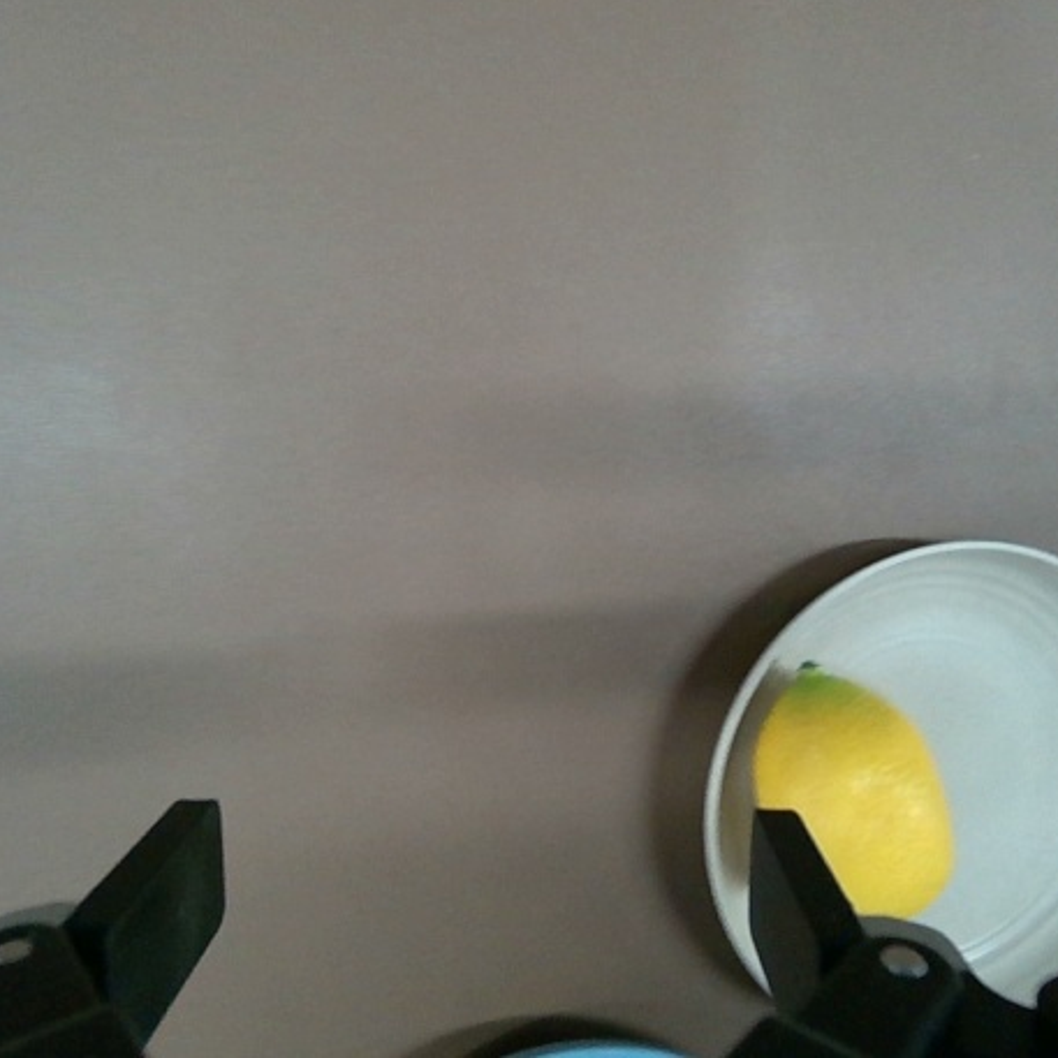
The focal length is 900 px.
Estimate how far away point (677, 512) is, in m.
0.333
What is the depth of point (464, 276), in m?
0.312
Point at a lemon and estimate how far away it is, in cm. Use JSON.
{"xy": [855, 792], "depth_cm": 28.6}
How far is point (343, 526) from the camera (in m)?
0.313
